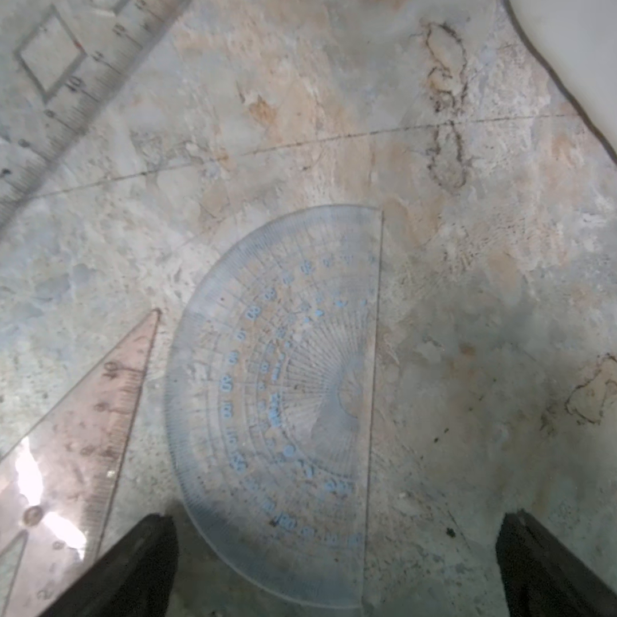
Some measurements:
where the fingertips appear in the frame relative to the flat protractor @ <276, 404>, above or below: below
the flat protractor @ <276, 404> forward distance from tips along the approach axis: 0.024 meters
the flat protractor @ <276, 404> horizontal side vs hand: left
